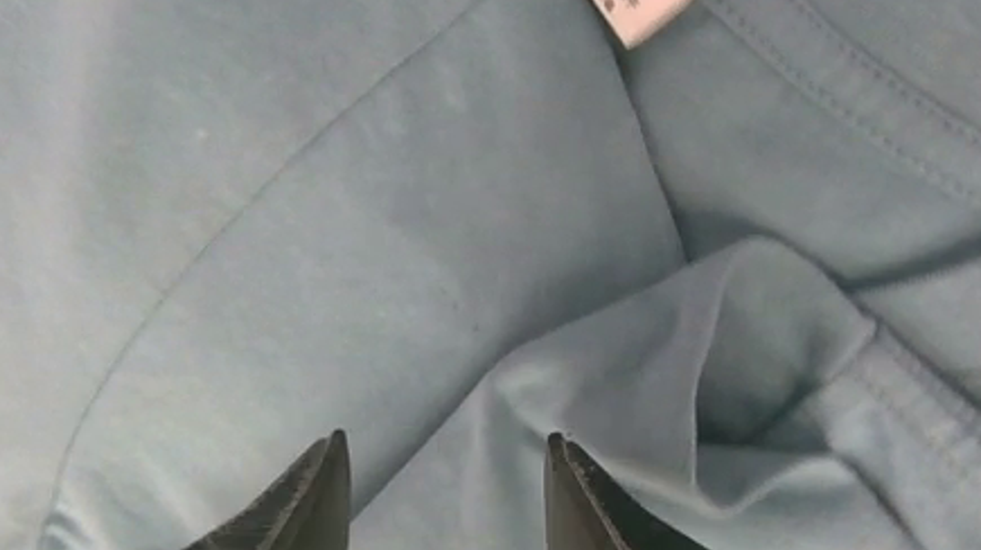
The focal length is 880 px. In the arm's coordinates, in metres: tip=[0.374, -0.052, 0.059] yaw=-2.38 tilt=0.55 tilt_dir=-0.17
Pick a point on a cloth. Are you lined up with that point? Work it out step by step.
Cloth: pixel (217, 134)
Spot straight below the gripper: (496, 383)
Gap right in the image ≈ -0.065 m
Gap up in the image ≈ 0.044 m
Image right, in the arm's axes = (cos(yaw), sin(yaw)) = (cos(-2.38), sin(-2.38)) = (-0.724, -0.690)
Image up, in the arm's axes = (-sin(yaw), cos(yaw)) = (0.690, -0.724)
Move = gap right × image right + gap up × image up = -0.065 × (-0.724, -0.690) + 0.044 × (0.690, -0.724) = (0.077, 0.013) m
New position = tip + move = (0.374, -0.052) + (0.077, 0.013) = (0.451, -0.039) m
Distance to move = √(0.077² + 0.013²) = 0.078 m
Lined up (within 0.02 m)? 0.078 ≥ 0.02, so no
